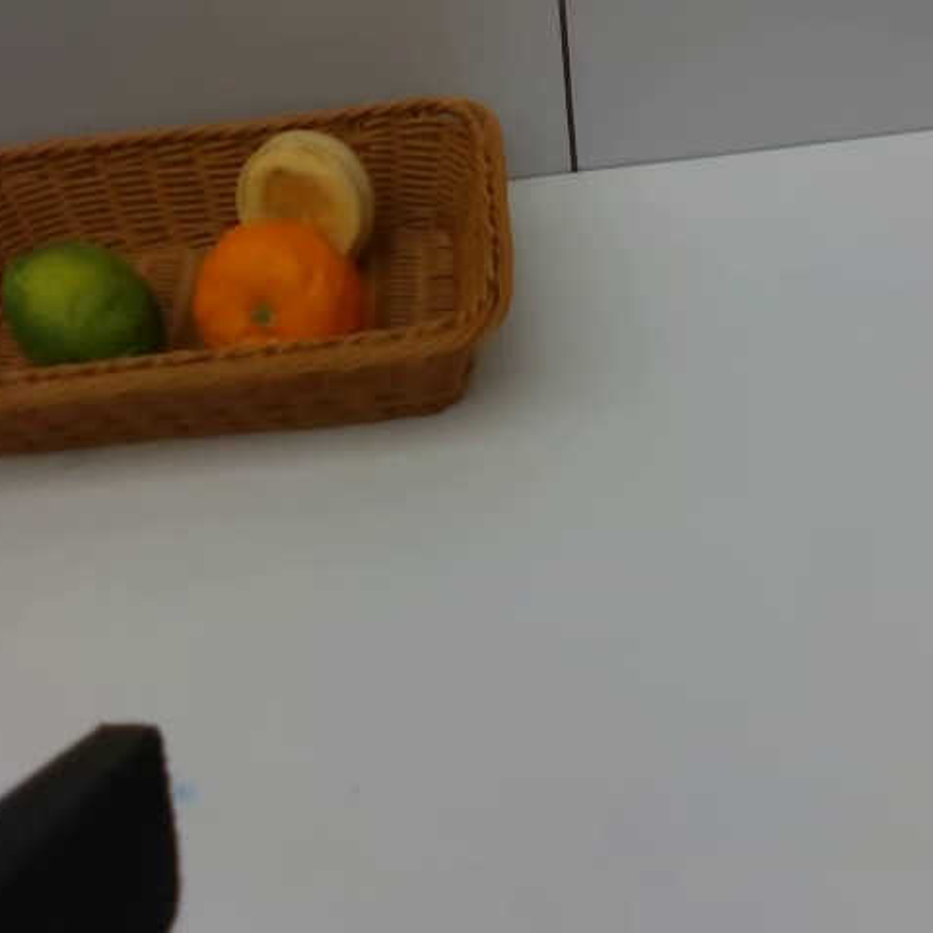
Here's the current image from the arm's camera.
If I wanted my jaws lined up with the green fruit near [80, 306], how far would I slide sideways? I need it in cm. 20.7 centimeters left.
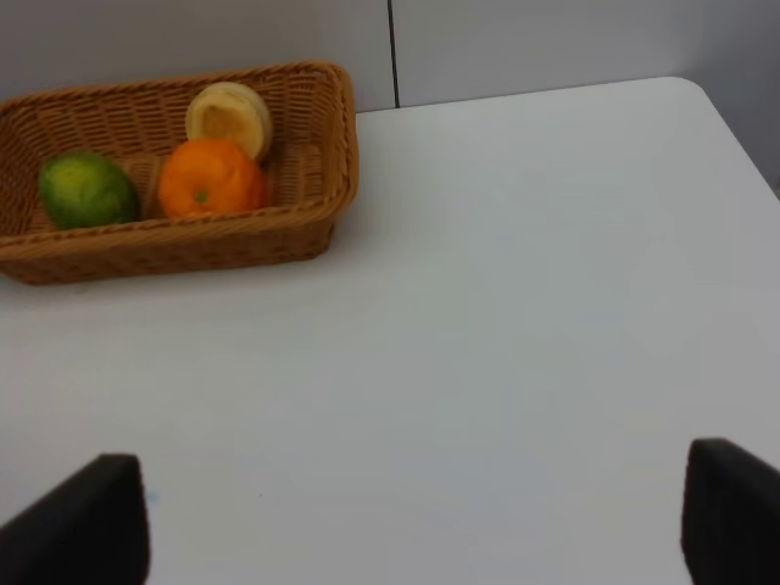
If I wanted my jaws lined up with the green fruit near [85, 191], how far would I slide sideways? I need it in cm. 20.8 centimeters left.
